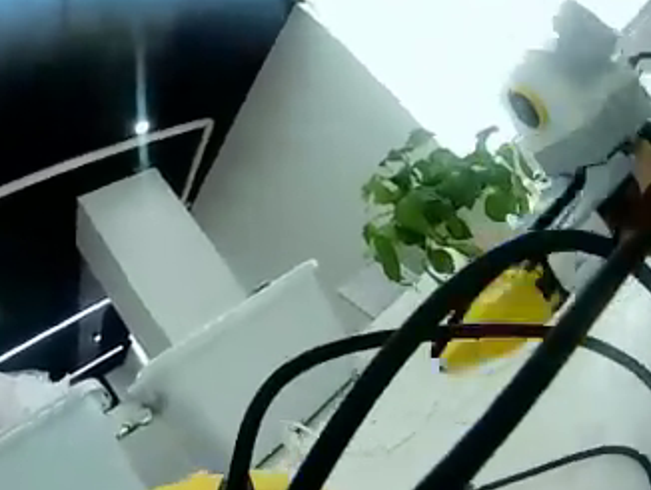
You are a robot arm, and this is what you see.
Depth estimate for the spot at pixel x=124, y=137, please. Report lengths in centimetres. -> 297 cm
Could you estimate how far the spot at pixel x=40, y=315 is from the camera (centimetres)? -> 403 cm
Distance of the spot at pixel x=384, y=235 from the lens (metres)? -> 0.93 m
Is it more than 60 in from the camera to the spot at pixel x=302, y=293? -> no
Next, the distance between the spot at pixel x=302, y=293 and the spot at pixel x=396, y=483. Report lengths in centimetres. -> 51 cm
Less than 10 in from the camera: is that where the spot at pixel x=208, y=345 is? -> no
